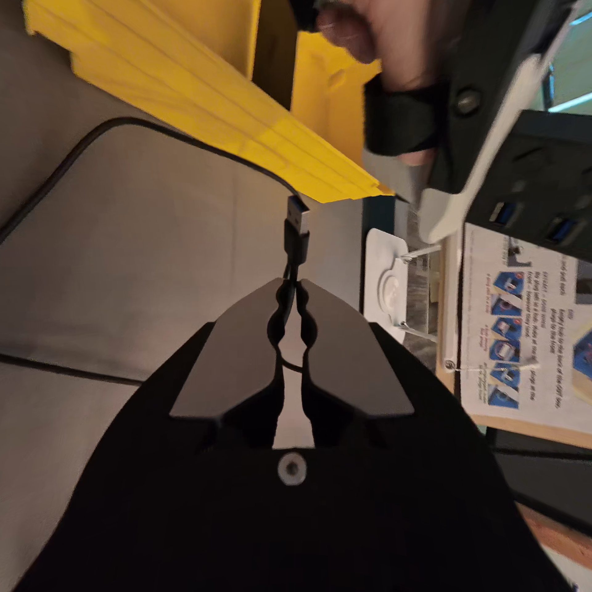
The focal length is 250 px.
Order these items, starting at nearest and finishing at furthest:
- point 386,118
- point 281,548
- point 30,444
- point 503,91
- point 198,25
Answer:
point 281,548 → point 503,91 → point 386,118 → point 30,444 → point 198,25

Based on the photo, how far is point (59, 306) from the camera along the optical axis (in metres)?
0.172

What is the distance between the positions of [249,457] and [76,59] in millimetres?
250

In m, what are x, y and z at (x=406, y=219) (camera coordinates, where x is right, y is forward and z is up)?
(0.242, 0.543, 0.167)

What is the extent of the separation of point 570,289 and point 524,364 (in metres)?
0.100

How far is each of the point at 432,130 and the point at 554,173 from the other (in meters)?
0.054

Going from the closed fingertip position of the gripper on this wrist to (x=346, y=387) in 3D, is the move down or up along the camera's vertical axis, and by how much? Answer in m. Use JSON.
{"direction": "down", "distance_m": 0.033}

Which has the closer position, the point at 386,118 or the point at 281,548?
the point at 281,548

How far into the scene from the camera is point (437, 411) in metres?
0.065

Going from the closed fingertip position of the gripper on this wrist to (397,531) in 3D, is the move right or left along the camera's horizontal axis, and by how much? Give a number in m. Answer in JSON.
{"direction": "right", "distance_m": 0.019}

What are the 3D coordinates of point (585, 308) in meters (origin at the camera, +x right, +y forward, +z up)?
(0.326, 0.280, -0.014)

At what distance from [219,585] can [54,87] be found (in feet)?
0.889

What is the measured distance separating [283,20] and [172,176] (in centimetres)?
17.3

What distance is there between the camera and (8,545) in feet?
0.518

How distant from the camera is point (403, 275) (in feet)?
1.720

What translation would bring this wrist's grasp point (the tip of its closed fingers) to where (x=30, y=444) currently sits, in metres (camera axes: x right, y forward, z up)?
(-0.174, 0.019, -0.105)

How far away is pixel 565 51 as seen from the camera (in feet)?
9.388

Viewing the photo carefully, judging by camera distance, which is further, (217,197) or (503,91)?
(217,197)

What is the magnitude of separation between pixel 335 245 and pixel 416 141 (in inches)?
11.08

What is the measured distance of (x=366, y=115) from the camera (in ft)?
0.339

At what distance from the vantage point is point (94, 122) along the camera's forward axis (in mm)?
182

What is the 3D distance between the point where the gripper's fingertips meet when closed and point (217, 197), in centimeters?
15.8

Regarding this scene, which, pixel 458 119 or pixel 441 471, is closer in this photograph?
pixel 441 471

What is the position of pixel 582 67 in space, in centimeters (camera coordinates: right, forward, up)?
(350.2, 303.5, 279.7)

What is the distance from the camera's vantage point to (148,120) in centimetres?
20.5

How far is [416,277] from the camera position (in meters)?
2.404

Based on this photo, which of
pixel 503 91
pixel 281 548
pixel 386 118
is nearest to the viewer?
pixel 281 548
